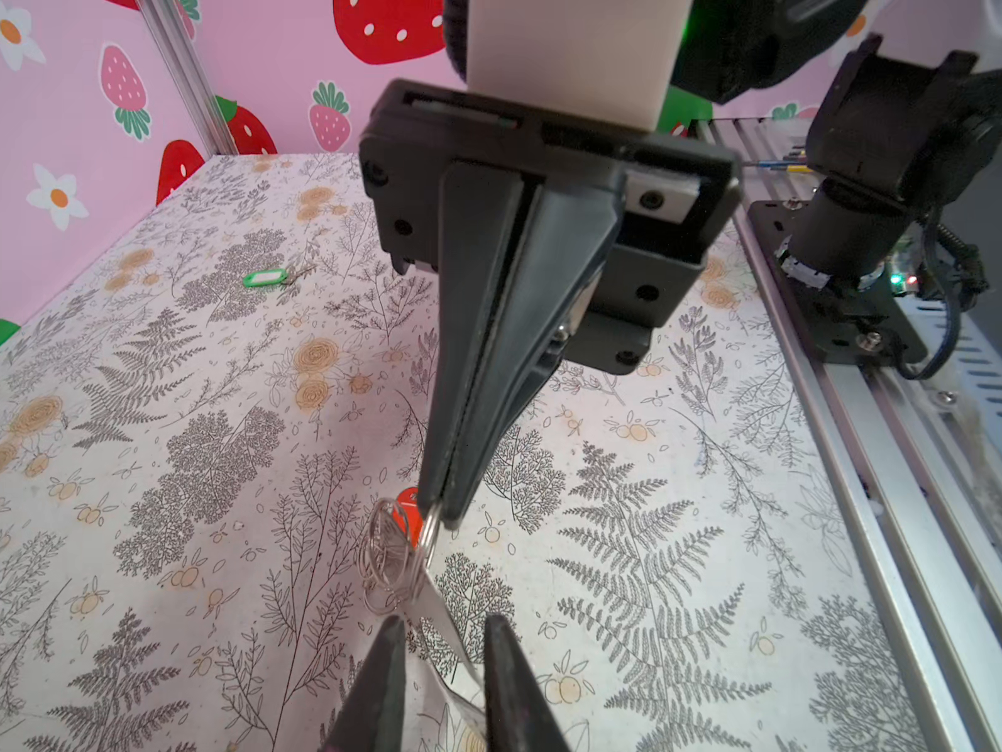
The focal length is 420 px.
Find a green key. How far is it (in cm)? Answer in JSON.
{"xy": [265, 279], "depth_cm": 44.0}
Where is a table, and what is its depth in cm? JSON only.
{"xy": [122, 456], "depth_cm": 32.4}
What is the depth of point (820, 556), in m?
0.23
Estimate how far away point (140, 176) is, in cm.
59.2
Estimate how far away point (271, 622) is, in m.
0.24
